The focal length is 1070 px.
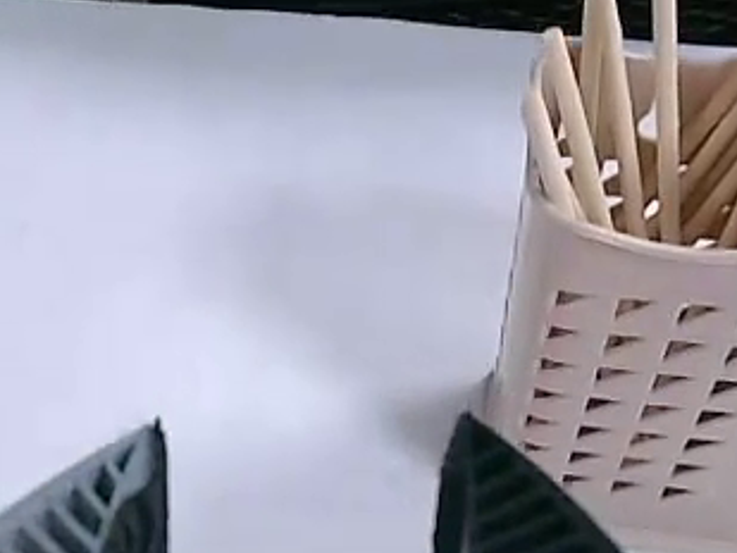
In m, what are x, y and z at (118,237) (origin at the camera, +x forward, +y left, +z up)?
(0.457, 0.108, 0.017)

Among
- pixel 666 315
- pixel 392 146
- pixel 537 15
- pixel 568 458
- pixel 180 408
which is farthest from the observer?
pixel 537 15

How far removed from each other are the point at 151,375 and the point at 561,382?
0.172m

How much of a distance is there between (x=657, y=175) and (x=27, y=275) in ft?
0.850

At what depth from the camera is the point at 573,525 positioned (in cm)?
11.2

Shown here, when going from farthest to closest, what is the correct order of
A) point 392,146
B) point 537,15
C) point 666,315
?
point 537,15
point 392,146
point 666,315

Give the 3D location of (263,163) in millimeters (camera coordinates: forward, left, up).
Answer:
(481, 47, 51)

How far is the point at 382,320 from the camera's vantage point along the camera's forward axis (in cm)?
43.3

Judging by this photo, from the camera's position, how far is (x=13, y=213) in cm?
46.4

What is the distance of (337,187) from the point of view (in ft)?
1.550

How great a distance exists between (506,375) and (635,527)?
0.081m

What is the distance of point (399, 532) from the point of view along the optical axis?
0.382m

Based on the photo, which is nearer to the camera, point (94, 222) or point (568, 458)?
point (568, 458)

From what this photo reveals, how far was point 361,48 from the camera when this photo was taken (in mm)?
523

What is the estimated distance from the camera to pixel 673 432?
32.8 cm

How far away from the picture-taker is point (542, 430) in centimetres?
33.8

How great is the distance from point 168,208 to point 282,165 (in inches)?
2.17

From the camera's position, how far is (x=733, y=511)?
35.9 centimetres

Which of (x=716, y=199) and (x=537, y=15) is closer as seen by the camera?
(x=716, y=199)

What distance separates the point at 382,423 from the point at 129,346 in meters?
0.105

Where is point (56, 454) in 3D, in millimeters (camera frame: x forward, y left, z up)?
(397, 118, -67)

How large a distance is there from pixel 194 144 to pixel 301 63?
70 millimetres

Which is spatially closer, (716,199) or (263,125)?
(716,199)
